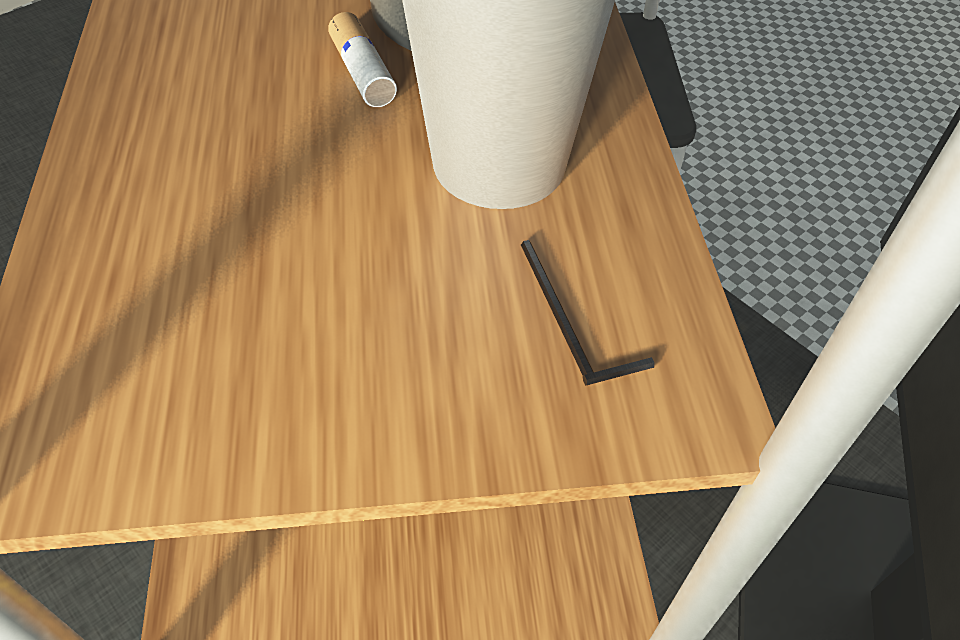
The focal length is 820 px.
Give me the range from the camera to the hex key at column 570, row 333. Report lengths in centimeters. Digits only. -> 26.5
Distance of the battery at column 362, row 60 from the lens? Report lengths in centimeters. Digits only. -> 33.5
What's the depth to the spot at pixel column 748, row 290? Report lengths in centimeters. Digits only. -> 190.4
Tell me the distance from the camera to the spot at pixel column 869, row 337. Report lengths in centimeters. Digits only. -> 18.0
At what distance from the camera does the spot at pixel column 877, row 556 appear? Report lengths in centimeters. Digits only. -> 60.6
